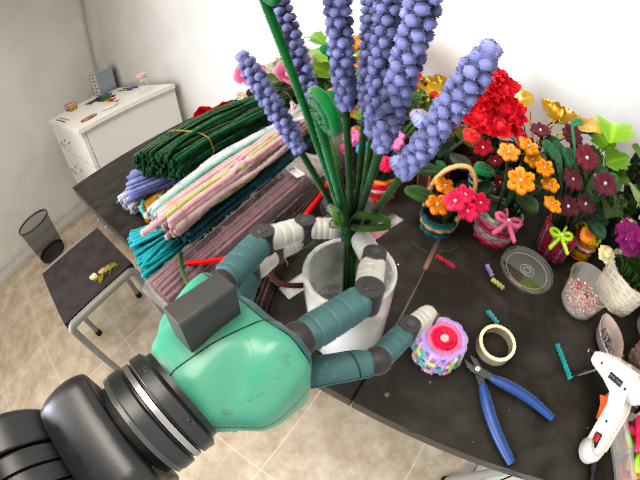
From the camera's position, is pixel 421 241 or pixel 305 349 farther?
pixel 421 241

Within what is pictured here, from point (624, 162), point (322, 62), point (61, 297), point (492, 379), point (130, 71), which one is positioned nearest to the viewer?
point (492, 379)

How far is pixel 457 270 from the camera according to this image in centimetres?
35.7

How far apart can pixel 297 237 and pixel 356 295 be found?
0.073 metres

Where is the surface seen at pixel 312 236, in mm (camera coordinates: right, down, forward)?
(-6, -3, 220)

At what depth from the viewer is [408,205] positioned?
0.459 meters

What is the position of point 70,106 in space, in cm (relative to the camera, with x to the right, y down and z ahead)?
(-140.5, -75.2, 115.2)

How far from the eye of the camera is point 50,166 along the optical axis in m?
1.449

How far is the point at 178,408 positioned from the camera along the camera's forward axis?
0.102 meters

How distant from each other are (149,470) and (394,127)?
17.7 cm

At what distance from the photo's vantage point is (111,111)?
90.8cm

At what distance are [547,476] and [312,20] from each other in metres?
0.976

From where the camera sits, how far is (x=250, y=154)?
402 millimetres

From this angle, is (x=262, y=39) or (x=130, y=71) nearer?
(x=262, y=39)

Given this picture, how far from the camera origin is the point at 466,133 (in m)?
0.368

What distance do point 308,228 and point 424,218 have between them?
23.7cm

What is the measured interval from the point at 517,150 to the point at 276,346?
384mm

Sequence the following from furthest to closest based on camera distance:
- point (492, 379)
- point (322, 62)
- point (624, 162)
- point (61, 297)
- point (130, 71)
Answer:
point (130, 71) > point (61, 297) > point (322, 62) > point (624, 162) > point (492, 379)

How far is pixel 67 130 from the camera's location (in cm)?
92.1

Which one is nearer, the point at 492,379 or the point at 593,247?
the point at 492,379

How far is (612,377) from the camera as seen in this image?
17.1 cm

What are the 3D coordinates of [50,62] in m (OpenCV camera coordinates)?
(-1.769, -1.165, 1.139)

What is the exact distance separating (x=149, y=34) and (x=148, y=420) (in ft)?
5.059
